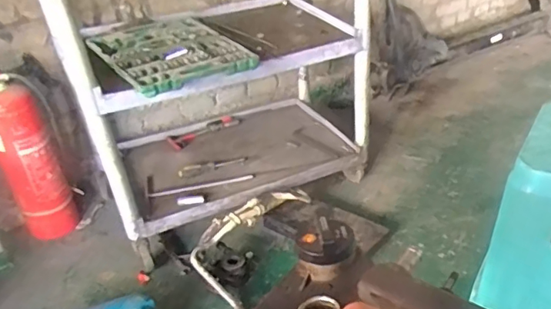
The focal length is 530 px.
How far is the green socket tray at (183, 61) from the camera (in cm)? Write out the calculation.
Endpoints: (86, 39), (258, 61)
True size ≈ 41.1 cm
Size in the image = √((258 − 86)² + (61 − 39)²) = 173 px
Depth = focal length × true size / size in the image = 530 × 41.1 / 173 = 125.9 cm
